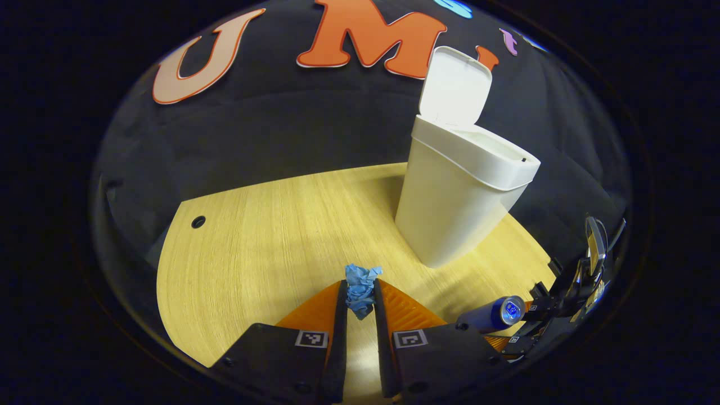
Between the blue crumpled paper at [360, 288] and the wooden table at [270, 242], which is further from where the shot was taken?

the wooden table

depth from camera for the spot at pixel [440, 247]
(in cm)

approximately 25.2 centimeters

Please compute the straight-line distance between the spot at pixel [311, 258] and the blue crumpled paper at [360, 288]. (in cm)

approximately 18.1 centimeters

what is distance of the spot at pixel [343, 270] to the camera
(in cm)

approximately 27.0 centimeters

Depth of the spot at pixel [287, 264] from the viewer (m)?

approximately 0.266 meters

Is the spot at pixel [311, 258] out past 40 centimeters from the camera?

nope

